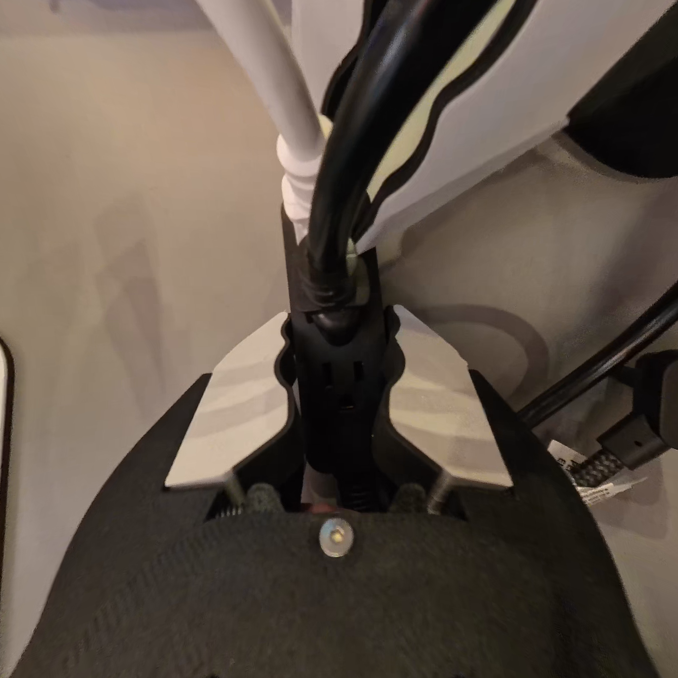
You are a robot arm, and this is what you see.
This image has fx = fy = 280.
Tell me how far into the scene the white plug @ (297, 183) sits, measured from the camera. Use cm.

7.3 cm

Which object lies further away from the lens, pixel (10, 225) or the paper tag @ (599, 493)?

pixel (10, 225)

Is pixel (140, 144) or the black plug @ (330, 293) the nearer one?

the black plug @ (330, 293)

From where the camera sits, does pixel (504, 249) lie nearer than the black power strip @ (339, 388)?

no

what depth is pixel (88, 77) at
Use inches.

6.6 in

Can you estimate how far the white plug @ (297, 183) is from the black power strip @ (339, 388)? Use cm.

7.4 cm

